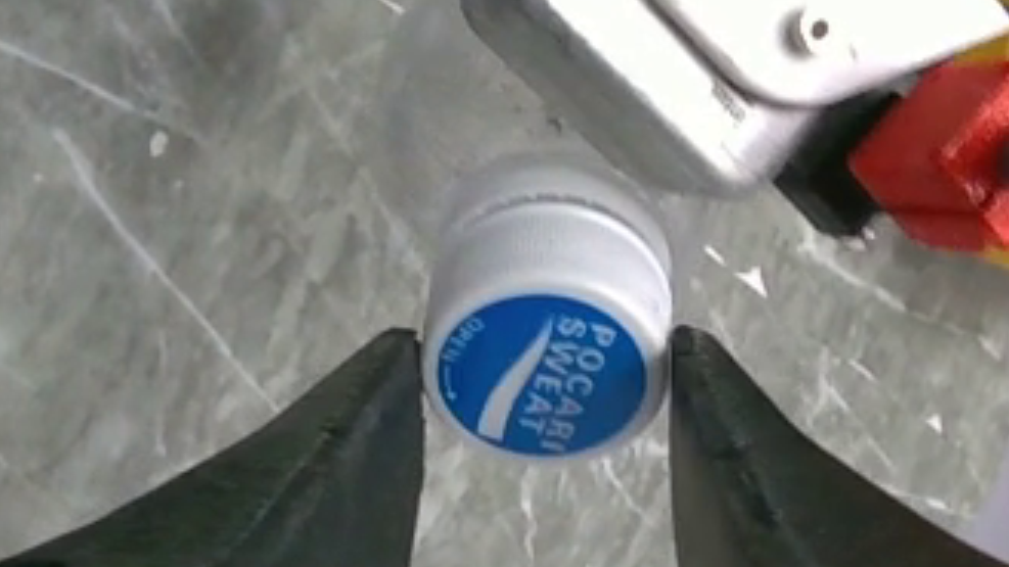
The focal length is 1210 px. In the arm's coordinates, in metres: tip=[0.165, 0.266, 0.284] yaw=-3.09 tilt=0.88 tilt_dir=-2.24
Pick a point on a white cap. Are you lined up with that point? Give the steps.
White cap: at (550, 277)
Spot straight below the gripper: (540, 357)
Offset right in the picture ~ -0.005 m
Offset up in the picture ~ 0.014 m
Picture right, in the arm's axes = (cos(yaw), sin(yaw)) = (cos(-3.09), sin(-3.09)) = (-0.999, -0.052)
Picture up, in the arm's axes = (-sin(yaw), cos(yaw)) = (0.052, -0.999)
Move = offset right * picture right + offset up * picture up = -0.005 * (-0.999, -0.052) + 0.014 * (0.052, -0.999) = (0.006, -0.014) m
Goal = tip + move = (0.165, 0.266) + (0.006, -0.014) = (0.171, 0.252) m
Distance to move = sqrt(0.006**2 + (-0.014)**2) = 0.015 m
Lined up (within 0.02 m)? 0.015 < 0.02, so yes
